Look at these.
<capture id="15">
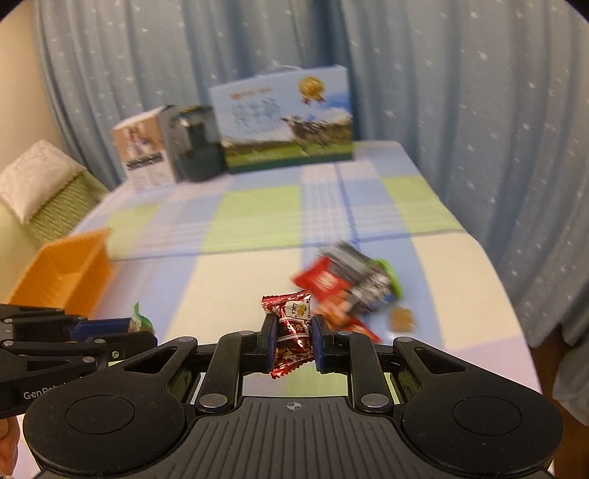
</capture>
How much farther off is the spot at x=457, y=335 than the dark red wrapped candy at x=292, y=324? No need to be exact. 95 mm.
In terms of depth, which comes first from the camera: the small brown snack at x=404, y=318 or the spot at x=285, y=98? The small brown snack at x=404, y=318.
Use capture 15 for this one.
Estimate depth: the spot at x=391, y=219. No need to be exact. 387 mm.
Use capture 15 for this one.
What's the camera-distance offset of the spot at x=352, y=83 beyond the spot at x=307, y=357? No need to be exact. 475 mm.
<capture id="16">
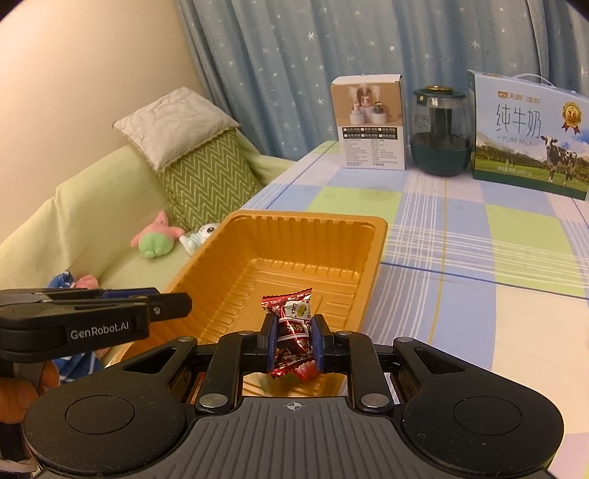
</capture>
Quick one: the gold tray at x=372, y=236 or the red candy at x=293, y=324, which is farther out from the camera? The gold tray.
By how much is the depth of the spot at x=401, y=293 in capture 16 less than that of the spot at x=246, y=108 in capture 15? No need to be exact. 202 mm.
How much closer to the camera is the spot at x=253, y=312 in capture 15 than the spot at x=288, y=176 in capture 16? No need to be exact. 284 mm.
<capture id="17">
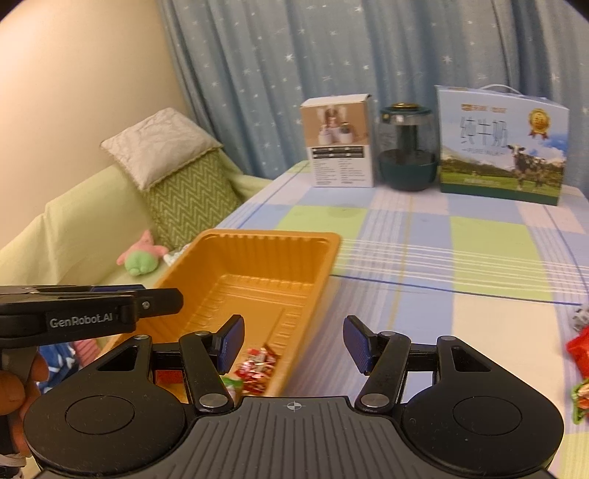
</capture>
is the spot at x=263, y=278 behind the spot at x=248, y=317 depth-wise Yes.
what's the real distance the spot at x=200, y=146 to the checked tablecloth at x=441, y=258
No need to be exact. 1116 mm.
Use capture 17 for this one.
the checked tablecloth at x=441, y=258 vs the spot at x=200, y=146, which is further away The spot at x=200, y=146.
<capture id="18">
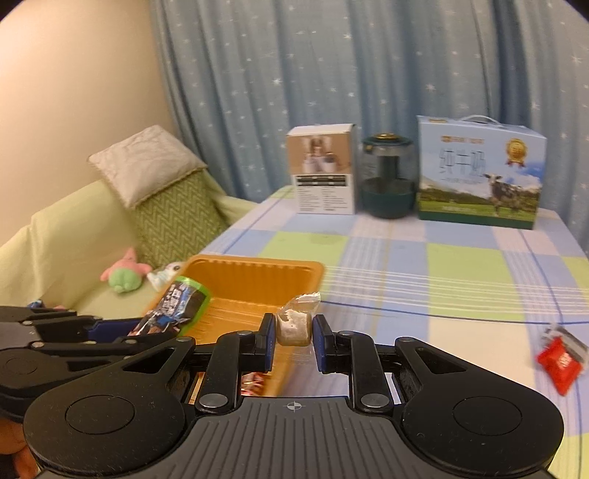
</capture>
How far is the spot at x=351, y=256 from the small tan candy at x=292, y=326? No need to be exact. 346 mm.
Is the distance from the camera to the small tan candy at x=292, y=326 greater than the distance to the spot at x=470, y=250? No.
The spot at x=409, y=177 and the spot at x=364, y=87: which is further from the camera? The spot at x=364, y=87.
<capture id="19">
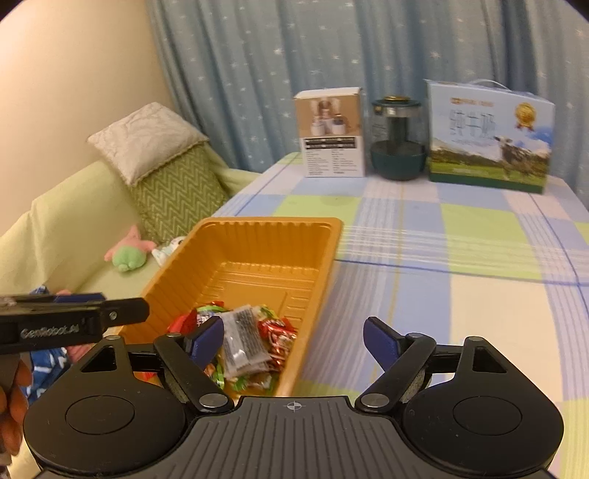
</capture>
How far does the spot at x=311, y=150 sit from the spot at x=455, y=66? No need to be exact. 444 mm.
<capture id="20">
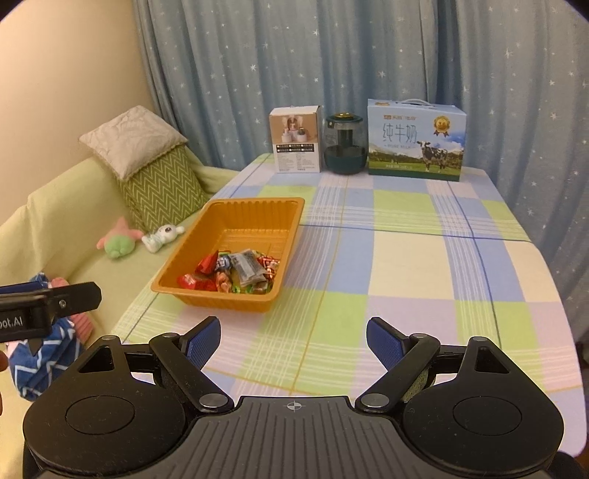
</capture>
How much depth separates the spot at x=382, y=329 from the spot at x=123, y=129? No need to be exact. 971 mm.
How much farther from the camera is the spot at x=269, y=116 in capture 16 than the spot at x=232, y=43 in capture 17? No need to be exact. 329 mm.
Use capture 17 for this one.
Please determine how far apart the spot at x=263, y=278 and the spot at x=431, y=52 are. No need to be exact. 755 mm.
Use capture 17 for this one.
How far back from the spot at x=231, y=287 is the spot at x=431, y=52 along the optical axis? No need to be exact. 152 mm.
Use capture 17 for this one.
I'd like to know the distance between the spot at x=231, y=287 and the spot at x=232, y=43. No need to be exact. 1148 mm.
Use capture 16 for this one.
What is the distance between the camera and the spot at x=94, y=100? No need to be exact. 906 mm.
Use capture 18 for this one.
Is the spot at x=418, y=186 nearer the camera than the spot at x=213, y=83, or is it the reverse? The spot at x=418, y=186.
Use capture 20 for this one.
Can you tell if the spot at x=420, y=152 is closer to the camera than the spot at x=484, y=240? No.
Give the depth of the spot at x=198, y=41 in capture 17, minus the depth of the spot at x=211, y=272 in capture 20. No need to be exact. 546 mm.
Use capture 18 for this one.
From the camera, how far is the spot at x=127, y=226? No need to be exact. 1108 mm.
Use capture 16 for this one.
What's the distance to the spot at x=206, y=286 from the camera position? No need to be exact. 327 mm.
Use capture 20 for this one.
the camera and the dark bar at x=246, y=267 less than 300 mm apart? No.
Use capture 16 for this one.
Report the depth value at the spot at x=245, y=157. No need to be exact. 1252 mm.
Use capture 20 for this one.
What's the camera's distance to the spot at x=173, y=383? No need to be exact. 65 mm.
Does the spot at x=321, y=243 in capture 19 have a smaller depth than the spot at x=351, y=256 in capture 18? Yes.
